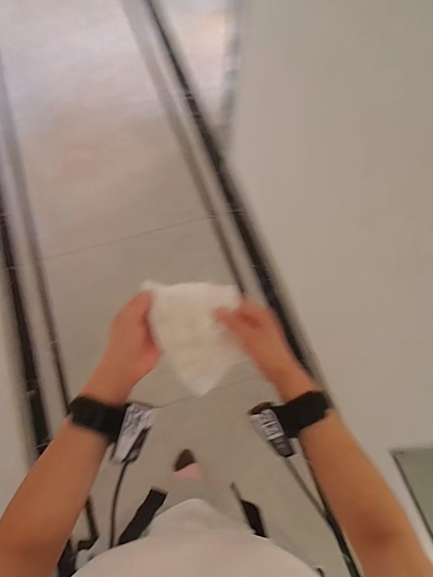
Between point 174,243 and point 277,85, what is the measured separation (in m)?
0.749

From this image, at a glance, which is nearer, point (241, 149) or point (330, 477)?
point (330, 477)

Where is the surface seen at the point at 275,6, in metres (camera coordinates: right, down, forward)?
(0.171, -0.794, 1.201)

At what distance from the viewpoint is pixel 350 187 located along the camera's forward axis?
1240 millimetres

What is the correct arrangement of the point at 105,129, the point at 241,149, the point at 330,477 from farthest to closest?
1. the point at 105,129
2. the point at 241,149
3. the point at 330,477

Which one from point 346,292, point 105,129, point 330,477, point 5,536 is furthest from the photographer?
point 105,129

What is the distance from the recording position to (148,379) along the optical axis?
3.838ft

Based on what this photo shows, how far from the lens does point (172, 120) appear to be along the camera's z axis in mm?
2085

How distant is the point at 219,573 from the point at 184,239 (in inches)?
61.99

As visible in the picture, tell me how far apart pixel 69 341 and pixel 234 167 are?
1.043 meters

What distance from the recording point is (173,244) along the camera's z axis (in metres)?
1.748

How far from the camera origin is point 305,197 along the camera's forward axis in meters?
1.361

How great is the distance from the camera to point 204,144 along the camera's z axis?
206.7 cm

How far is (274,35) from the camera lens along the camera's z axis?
4.056 ft

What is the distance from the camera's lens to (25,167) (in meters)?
1.951

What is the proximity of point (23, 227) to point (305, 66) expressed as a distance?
1.332m

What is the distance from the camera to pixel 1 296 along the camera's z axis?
147.3cm

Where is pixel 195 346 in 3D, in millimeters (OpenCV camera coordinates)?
(-26, 77, 450)

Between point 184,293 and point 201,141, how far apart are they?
1753mm

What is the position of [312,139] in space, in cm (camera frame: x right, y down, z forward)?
(30.8, -46.1, 126.5)

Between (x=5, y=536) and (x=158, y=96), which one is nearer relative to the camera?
(x=5, y=536)

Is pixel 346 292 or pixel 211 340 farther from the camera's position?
pixel 346 292

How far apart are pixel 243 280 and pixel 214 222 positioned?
336 millimetres
